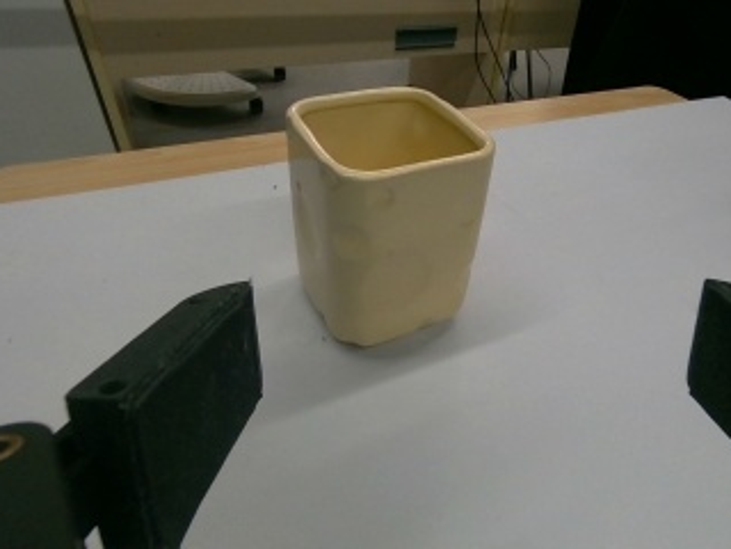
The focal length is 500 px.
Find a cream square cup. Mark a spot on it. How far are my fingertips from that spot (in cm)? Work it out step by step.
Where the fingertips would meet: pixel (468, 303), depth ≈ 11.2 cm
Cream square cup: pixel (391, 154), depth ≈ 28.3 cm
Forward = object depth - fingertip depth = 28.3 - 11.2 = 17.1 cm
Right of the fingertips ≈ -2.7 cm
Down from the fingertips ≈ -7.5 cm
Distance = √(forward² + right² + down²) = √(17.1² + (-2.7)² + (-7.5)²) = 18.9 cm
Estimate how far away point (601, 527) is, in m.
0.21
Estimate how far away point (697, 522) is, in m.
0.21
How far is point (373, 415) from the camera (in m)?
0.24
